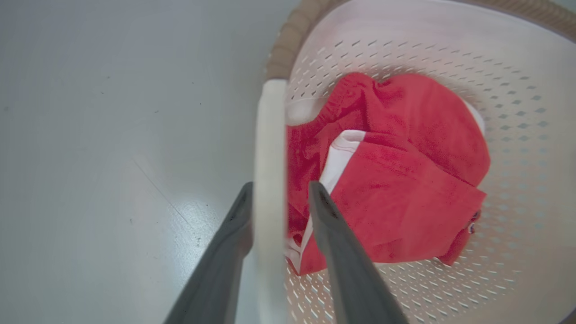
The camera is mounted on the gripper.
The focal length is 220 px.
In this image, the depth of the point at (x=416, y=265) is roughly 20.8 centimeters.
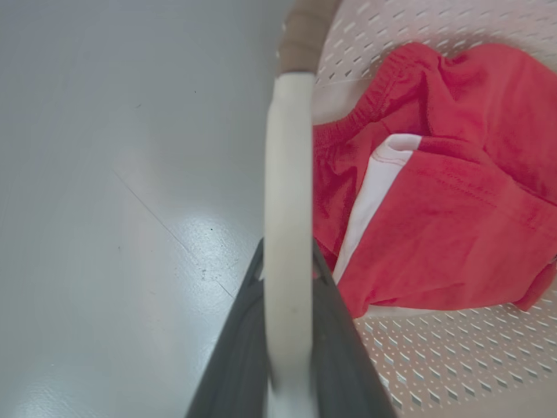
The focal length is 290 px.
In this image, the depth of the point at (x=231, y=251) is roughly 23.2 centimeters.
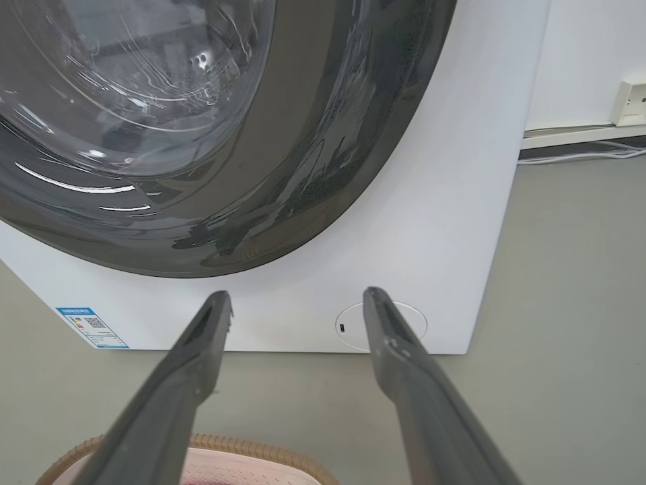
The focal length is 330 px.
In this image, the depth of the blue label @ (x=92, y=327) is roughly 46.3 centimeters.
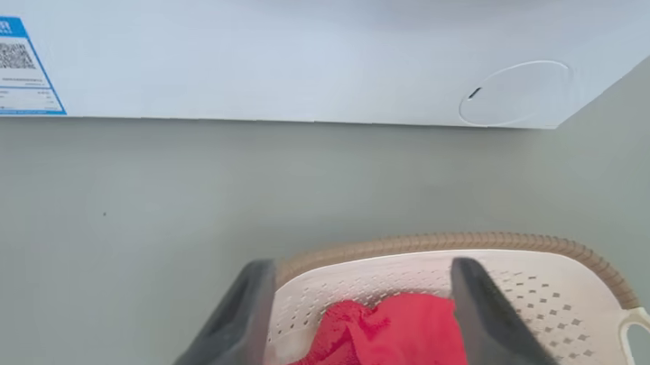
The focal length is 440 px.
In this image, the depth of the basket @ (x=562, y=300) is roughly 32.0 centimeters.
